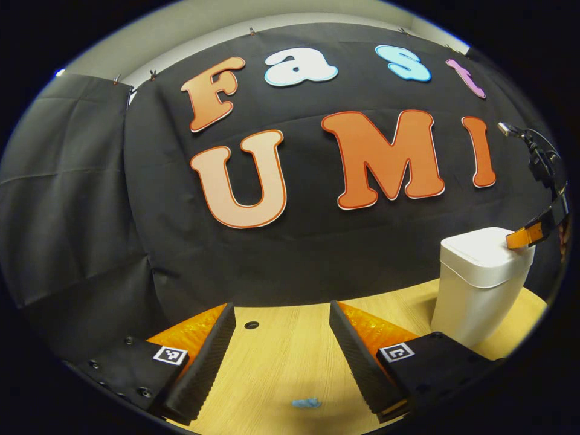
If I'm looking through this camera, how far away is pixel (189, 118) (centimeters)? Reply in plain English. Pixel (189, 118) is at a depth of 57.9 cm.
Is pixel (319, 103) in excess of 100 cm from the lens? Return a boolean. false
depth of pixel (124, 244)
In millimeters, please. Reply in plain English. The camera sees pixel (124, 244) at a depth of 562 mm.
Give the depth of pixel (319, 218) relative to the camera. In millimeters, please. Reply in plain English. The distance between the lens and pixel (319, 218) is 571 mm.
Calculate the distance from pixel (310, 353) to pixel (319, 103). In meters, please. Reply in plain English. A straight line from pixel (310, 353) to pixel (319, 103) would be 0.827 m long.
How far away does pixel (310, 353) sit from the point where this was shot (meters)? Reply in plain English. From where the picture was taken, pixel (310, 353) is about 0.394 m away.
